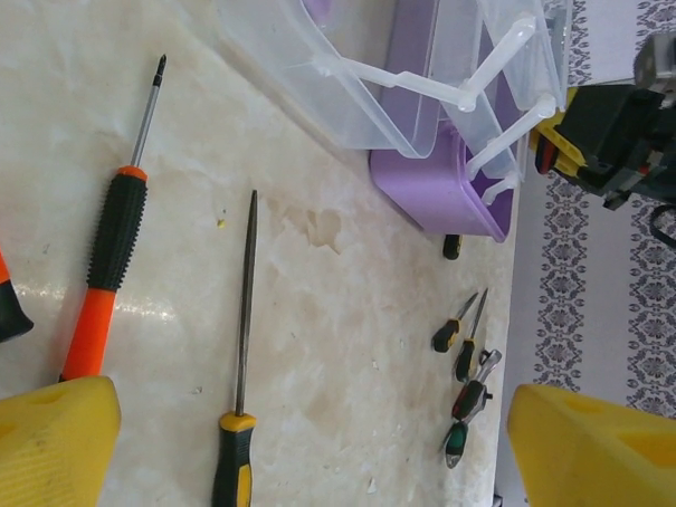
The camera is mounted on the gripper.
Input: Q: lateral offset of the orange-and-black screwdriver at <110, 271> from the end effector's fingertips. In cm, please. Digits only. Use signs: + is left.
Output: +7.2
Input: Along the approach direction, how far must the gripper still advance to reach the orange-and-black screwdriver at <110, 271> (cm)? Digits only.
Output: 6.4
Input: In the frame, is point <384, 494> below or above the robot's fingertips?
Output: below
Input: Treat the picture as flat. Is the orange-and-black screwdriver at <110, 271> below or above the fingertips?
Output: above
